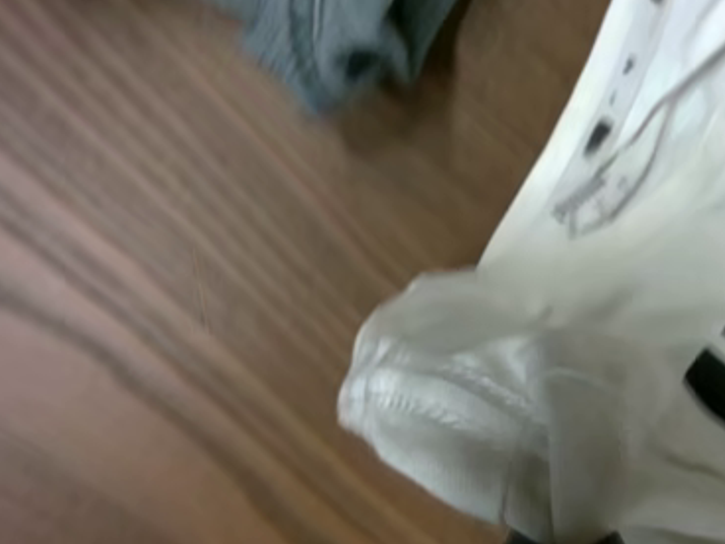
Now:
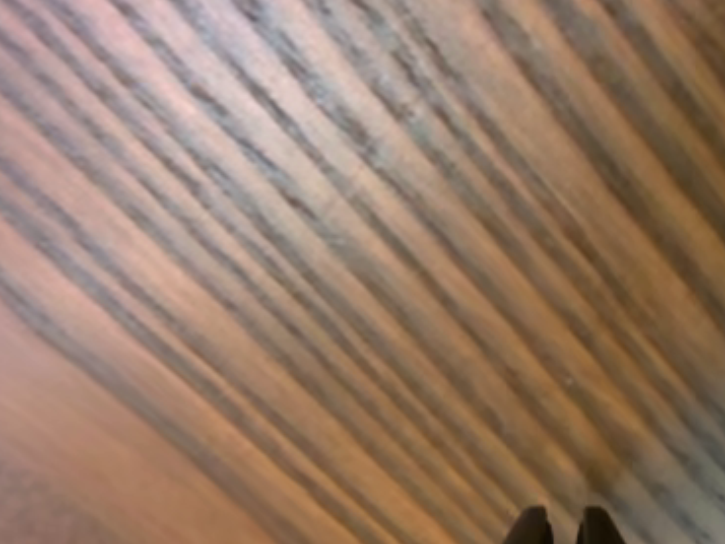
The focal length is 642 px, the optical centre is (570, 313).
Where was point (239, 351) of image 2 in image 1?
[241, 377]
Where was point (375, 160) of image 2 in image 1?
[312, 287]
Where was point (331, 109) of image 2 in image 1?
[296, 270]
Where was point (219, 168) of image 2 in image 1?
[245, 296]
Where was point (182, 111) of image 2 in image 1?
[232, 275]
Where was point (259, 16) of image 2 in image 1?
[271, 241]
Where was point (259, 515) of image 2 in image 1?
[236, 473]
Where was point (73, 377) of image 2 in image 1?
[140, 409]
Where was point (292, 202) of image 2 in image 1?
[276, 306]
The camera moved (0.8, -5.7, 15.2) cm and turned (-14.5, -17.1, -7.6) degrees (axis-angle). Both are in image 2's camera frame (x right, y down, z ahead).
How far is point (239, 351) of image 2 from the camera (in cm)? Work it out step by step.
Match in image 1: (241, 377)
Lens distortion: small
Corrected for the turn = (241, 377) rotated by (14.5, 17.1, 7.6) degrees = (459, 186)
Shift in x = 459 - 239 = 220 px
Pixels from centre = 459 - 570 = -111 px
Depth = (focal length * move right - pixels from centre * move ahead) / shift = (642 * 0.8 - (-111) * 15.2) / 220 = (513.6 - (-1687.2)) / 220 = 2200.8 / 220 = 10.0 cm
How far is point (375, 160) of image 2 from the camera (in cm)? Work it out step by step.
Match in image 1: (312, 287)
Lens distortion: small
Corrected for the turn = (312, 287) rotated by (14.5, 17.1, 7.6) degrees = (526, 105)
Shift in x = 526 - 375 = 151 px
Pixels from centre = 526 - 570 = -44 px
Depth = (focal length * move right - pixels from centre * move ahead) / shift = (642 * 0.8 - (-44) * 15.2) / 151 = (513.6 - (-668.8)) / 151 = 1182.4 / 151 = 7.8 cm
